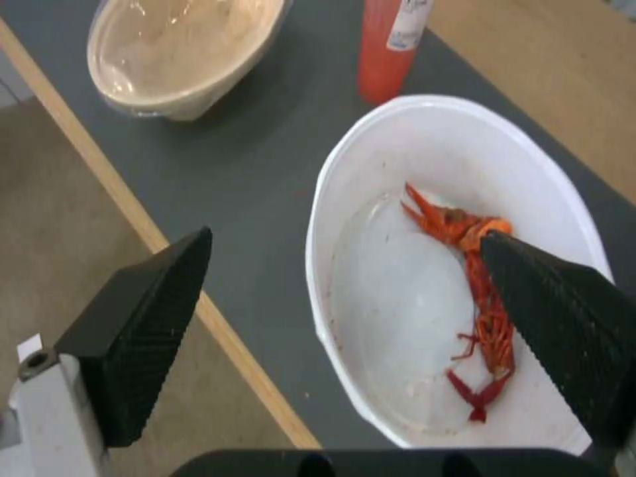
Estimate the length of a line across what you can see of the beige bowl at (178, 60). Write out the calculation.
Actual size ≈ 15.9 cm
Opposite edges: (87, 60), (258, 60)
Size in pixels = 258 - 87 = 171 px
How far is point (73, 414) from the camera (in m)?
0.059
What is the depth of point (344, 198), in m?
0.304
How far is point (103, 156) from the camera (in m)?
0.342
